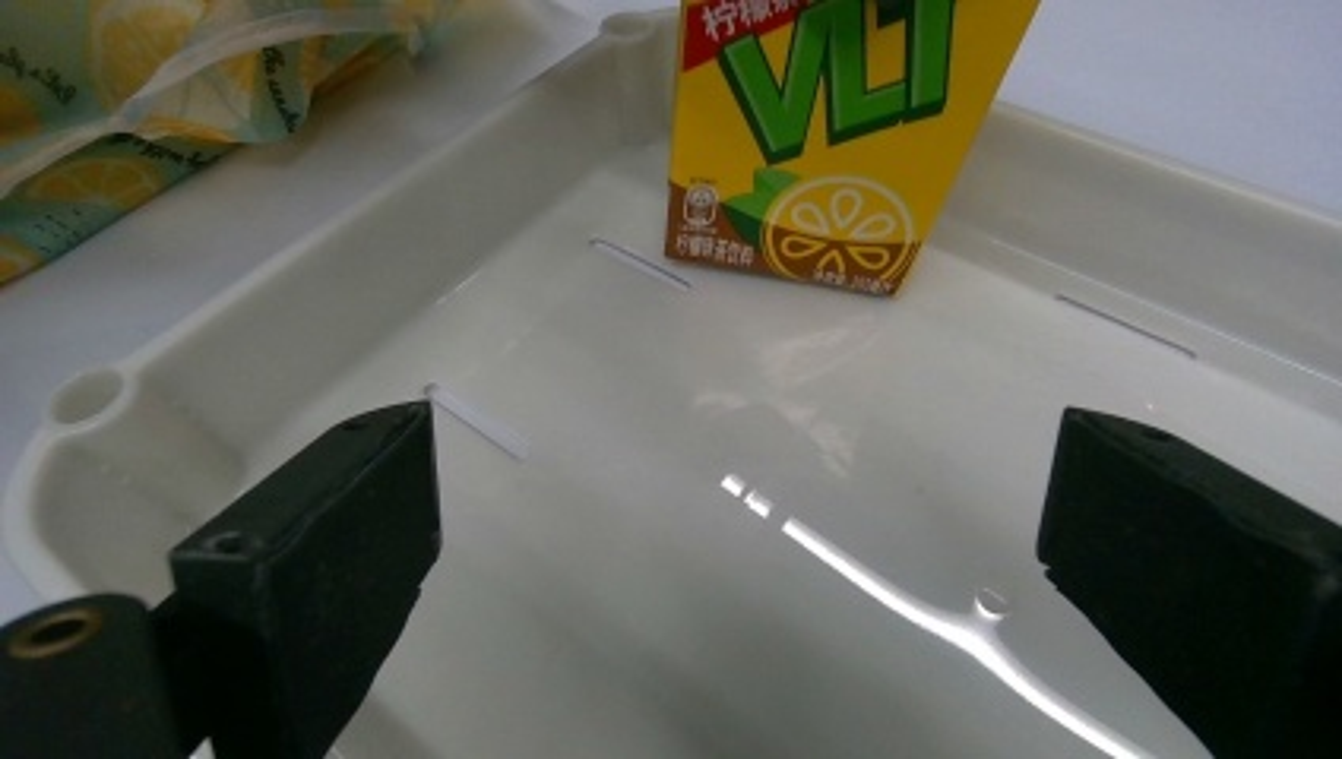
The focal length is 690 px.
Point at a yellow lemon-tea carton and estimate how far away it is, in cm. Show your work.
Pixel: (837, 90)
Endpoints: (676, 129), (970, 148)
Apparent size = √((970 − 676)² + (148 − 129)²) = 295 px
True size ≈ 6.4 cm
Distance = focal length × true size / apparent size = 690 × 6.4 / 295 = 15.0 cm
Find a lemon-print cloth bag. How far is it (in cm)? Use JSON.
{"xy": [109, 55], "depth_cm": 20.1}
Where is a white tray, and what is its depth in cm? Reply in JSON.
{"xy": [739, 580], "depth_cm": 14.2}
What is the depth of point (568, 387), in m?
0.170
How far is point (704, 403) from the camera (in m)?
0.166
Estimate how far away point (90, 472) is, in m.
0.126
